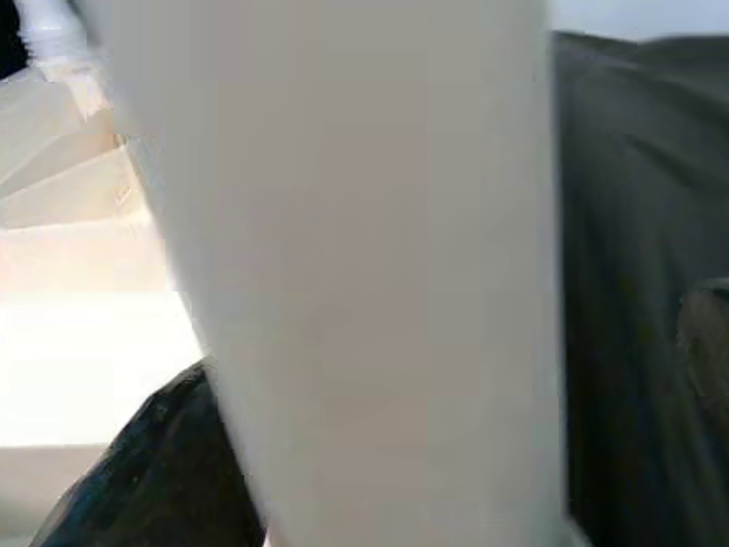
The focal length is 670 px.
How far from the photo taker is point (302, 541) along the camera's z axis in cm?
7.5

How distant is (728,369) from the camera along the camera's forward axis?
8.2cm

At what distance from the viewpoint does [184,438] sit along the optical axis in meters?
0.070

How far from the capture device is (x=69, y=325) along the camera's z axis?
276 mm

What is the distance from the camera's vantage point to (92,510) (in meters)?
0.063

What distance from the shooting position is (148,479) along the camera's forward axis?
2.61 inches

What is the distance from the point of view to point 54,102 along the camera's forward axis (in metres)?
0.483

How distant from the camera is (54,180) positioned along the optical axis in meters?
0.360

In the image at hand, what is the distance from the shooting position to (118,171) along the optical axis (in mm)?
375

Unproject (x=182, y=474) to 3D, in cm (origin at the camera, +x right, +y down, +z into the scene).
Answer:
(-1.8, 2.0, 6.9)

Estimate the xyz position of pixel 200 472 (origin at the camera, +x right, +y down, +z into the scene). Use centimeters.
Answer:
(-1.7, 2.1, 7.1)
